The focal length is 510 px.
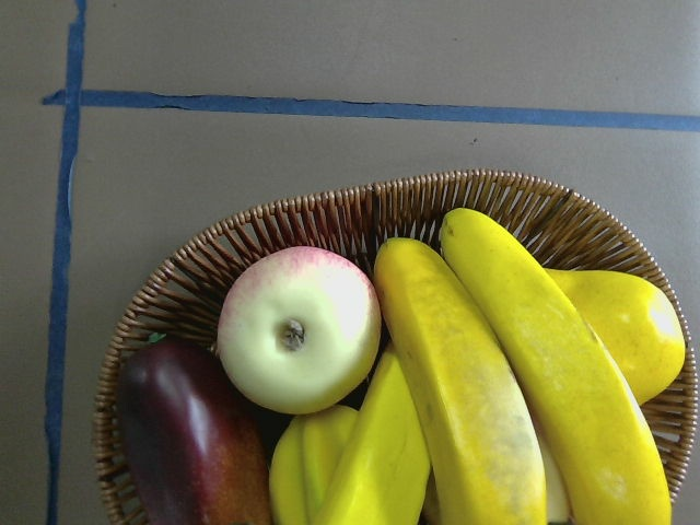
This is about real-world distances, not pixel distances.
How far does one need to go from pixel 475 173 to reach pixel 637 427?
13.9 centimetres

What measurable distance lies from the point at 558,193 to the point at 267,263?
15.9 centimetres

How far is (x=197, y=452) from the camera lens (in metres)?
0.225

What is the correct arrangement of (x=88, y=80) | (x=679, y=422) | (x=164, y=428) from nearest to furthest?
(x=164, y=428), (x=679, y=422), (x=88, y=80)

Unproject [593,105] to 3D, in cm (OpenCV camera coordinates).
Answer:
(15.4, -9.9, 32.1)

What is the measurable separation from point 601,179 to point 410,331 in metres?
0.182

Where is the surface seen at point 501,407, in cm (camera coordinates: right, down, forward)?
(6.0, 5.9, 20.3)

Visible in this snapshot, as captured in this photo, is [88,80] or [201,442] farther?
[88,80]

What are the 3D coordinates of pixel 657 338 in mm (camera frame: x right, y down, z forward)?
(142, 36, 234)

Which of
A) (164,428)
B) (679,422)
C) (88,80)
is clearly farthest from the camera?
(88,80)

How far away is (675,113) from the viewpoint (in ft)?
1.067

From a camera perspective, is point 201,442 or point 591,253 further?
point 591,253

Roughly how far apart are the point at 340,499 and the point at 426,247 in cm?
12.6

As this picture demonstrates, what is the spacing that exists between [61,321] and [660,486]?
0.308 m

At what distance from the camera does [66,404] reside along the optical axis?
28.9 centimetres

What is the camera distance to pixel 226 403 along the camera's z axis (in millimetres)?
241

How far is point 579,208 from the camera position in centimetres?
27.5

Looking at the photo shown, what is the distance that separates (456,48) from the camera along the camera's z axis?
1.040 ft

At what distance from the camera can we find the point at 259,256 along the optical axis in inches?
11.08

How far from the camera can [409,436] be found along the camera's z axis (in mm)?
211

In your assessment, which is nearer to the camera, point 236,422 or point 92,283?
point 236,422

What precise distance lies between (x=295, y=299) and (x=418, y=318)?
55 mm

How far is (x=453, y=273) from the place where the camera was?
0.817 ft
